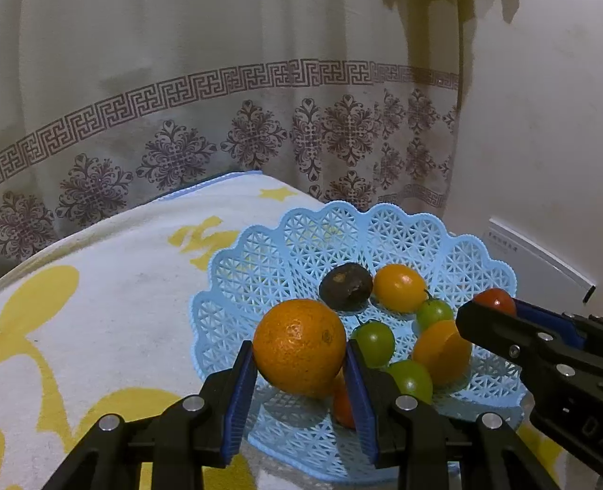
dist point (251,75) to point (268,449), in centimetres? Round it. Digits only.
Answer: 55
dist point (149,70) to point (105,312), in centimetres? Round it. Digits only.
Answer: 37
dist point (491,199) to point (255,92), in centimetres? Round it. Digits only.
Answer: 75
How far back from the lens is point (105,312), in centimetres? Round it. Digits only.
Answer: 23
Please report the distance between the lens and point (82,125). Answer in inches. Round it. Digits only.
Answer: 13
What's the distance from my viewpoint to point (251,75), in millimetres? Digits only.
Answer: 463
